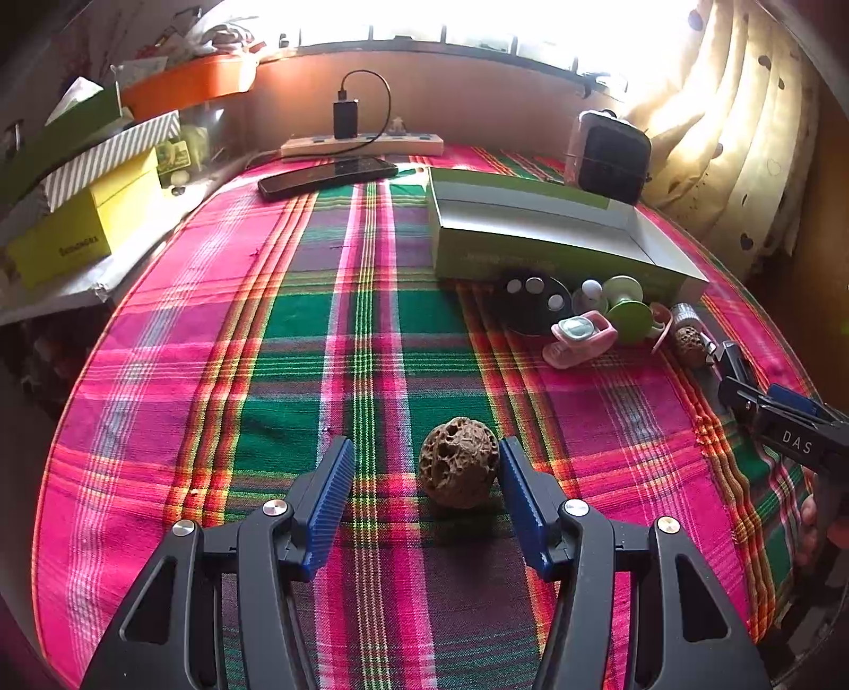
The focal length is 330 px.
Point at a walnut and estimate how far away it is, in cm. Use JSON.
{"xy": [458, 458], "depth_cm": 10.4}
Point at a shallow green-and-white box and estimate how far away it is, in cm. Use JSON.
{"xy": [470, 248], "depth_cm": 18.0}
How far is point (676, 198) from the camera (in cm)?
49.5
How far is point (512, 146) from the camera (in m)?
0.553
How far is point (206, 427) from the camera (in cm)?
12.3
